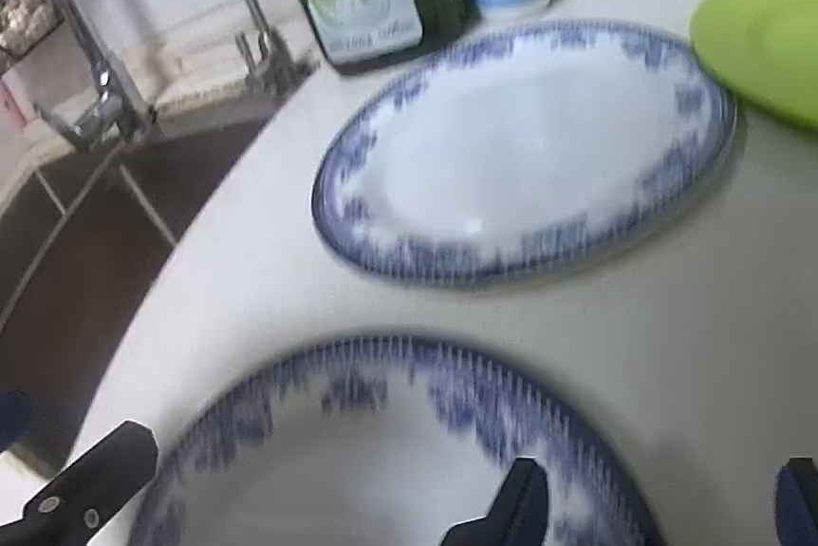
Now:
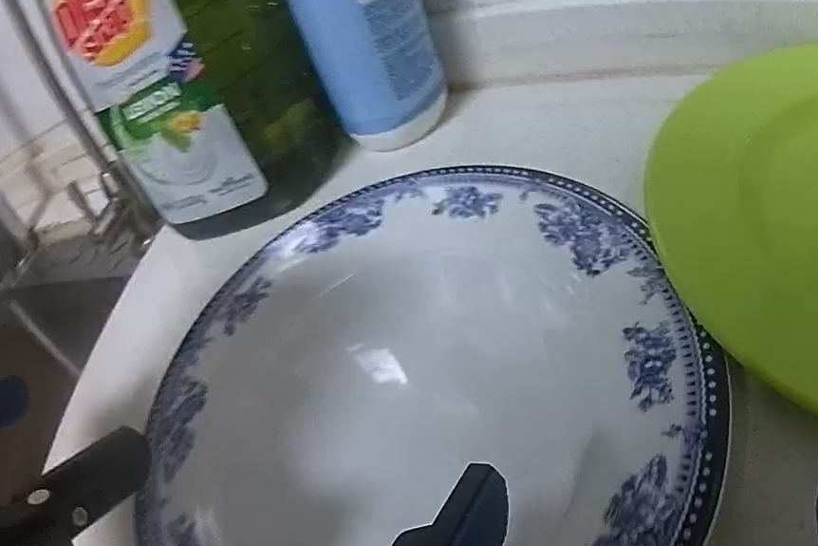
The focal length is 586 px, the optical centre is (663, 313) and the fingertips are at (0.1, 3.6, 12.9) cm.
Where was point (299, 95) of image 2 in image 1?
out of view
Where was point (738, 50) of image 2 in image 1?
out of view
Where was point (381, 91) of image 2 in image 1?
out of view
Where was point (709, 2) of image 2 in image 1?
out of view
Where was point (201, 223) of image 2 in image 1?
[361, 62]
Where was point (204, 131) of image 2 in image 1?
out of view
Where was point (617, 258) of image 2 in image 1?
[671, 63]
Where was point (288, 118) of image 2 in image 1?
out of view
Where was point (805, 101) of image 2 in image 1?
[793, 0]
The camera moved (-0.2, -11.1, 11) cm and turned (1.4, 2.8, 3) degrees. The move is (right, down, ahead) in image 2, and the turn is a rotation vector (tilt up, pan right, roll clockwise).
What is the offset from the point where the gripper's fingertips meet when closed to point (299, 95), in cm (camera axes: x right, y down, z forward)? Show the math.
Same point in image 1: out of view, so can't triangulate
Depth by eye ≈ 22.2 cm
Right of the camera ≈ -17.1 cm
Down from the camera ≈ -10.2 cm
From the fingertips = (right, down, depth) − fingertips = (-17.1, -10.2, 22.2) − (0.1, 3.6, 12.9) = (-17.2, -13.8, 9.3) cm
Between the fingers? no
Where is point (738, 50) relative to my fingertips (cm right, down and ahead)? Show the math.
Same point in image 1: out of view, so can't triangulate
Depth by eye ≈ 27.4 cm
Right of the camera ≈ 3.8 cm
Down from the camera ≈ -13.3 cm
From the fingertips = (right, down, depth) − fingertips = (3.8, -13.3, 27.4) − (0.1, 3.6, 12.9) = (3.7, -16.9, 14.5) cm
Between the fingers? no
